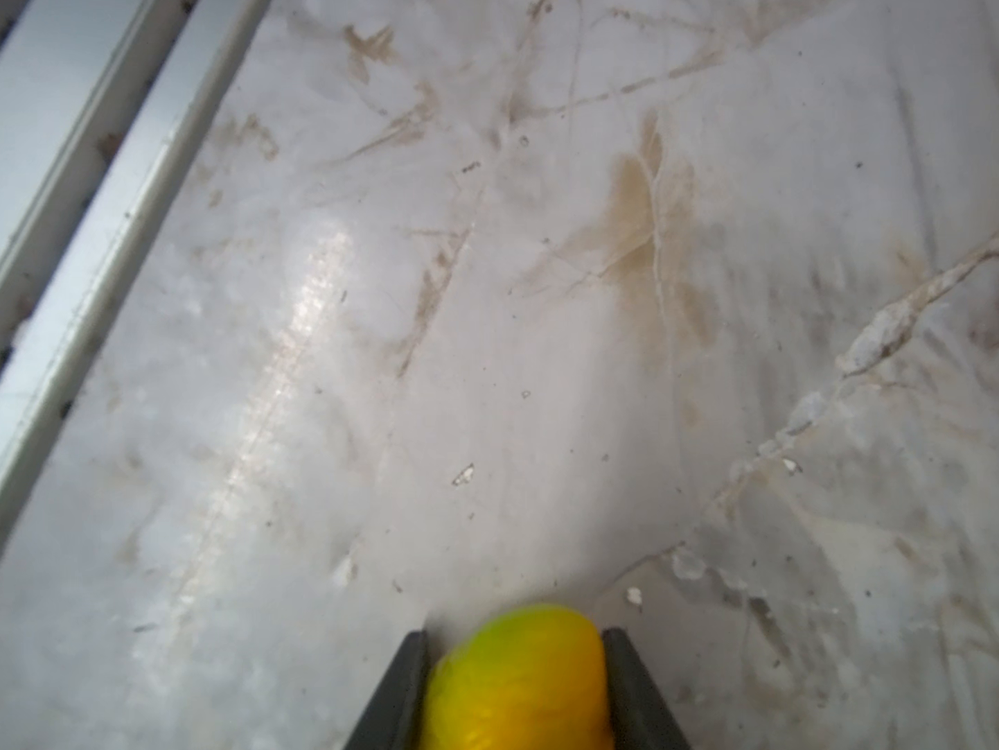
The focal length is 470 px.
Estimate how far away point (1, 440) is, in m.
0.093
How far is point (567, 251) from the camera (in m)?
0.115
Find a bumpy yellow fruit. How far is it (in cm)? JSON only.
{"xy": [513, 746], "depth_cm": 6.9}
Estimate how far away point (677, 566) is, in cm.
11.0
